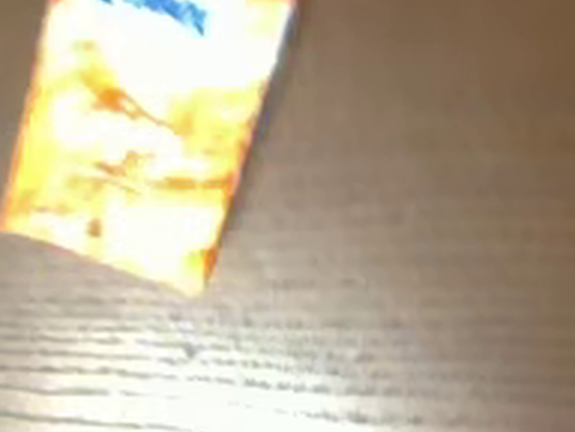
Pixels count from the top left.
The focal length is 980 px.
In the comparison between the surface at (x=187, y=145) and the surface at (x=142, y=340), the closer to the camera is the surface at (x=187, y=145).
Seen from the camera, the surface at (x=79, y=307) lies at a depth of 25.6 cm.
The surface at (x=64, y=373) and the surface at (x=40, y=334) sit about 1.3 cm from each other.
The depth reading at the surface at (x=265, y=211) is 24.5 cm.
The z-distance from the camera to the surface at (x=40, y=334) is 25.9 cm.
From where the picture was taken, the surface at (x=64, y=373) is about 26.1 cm away.
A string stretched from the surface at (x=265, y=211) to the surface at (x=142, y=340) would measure 4.8 cm.
